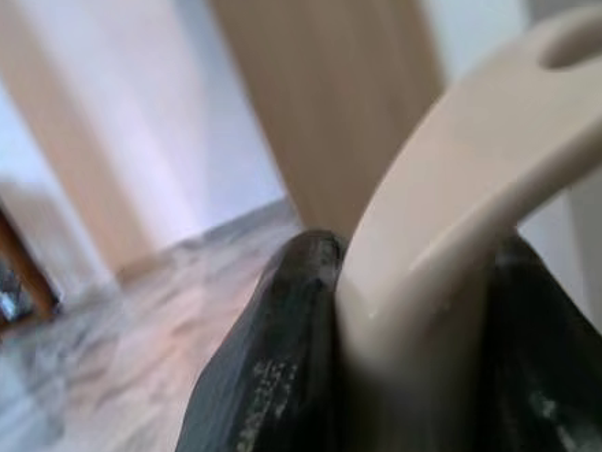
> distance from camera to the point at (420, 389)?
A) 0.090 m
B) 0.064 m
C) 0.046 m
B) 0.064 m
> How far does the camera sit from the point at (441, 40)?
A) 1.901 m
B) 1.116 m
B) 1.116 m
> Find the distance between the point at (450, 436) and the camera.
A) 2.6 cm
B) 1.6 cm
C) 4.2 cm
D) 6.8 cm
D) 6.8 cm
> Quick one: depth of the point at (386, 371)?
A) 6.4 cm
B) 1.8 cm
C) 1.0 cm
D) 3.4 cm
A) 6.4 cm
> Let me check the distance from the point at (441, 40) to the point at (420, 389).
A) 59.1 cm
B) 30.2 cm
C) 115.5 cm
C) 115.5 cm
